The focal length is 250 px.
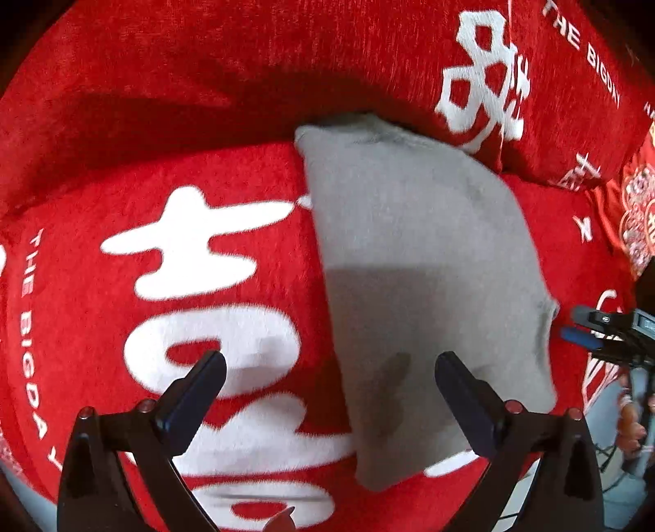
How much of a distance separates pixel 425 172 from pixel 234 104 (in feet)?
0.564

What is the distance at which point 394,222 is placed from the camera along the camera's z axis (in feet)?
0.583

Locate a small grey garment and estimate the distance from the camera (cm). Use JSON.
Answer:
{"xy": [414, 254], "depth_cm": 17.0}

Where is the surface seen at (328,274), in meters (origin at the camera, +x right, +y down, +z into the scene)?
(-0.001, -0.003, 0.173)

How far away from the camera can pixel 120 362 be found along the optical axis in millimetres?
140

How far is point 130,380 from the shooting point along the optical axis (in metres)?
0.139

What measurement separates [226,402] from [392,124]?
0.268 m

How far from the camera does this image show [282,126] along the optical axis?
195 mm

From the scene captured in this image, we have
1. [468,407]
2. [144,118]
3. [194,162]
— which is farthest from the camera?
[194,162]

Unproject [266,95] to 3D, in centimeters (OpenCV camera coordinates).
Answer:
(-5.0, -14.4, 15.6)

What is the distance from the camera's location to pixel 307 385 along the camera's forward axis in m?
0.166

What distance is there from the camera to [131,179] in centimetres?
17.9

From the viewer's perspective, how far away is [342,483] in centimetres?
15.2

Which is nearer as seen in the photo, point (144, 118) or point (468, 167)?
point (144, 118)

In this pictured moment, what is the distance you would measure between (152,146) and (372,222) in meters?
0.218

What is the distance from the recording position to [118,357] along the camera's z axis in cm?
14.1

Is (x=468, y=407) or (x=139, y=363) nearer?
(x=468, y=407)

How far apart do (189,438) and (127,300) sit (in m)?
0.144
